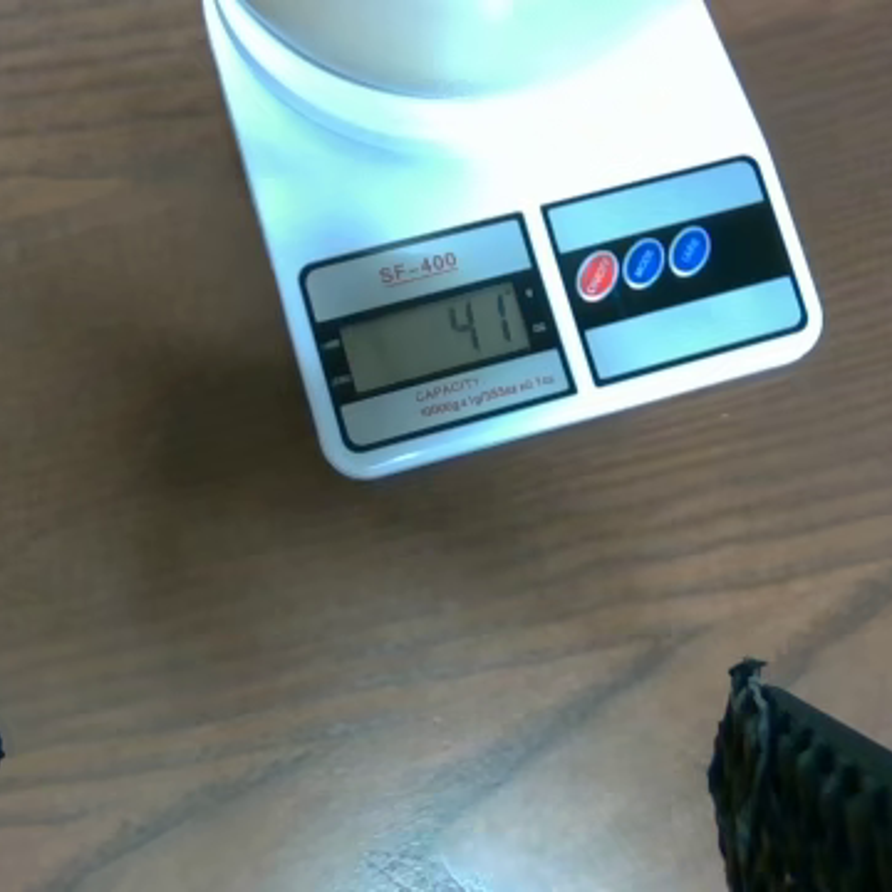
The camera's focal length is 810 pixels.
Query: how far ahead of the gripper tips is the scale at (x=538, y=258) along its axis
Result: 16.0 cm
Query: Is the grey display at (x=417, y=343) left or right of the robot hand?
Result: right
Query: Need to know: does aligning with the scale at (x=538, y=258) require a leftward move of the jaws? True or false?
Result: false
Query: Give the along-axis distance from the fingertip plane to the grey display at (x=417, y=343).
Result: 14.5 cm
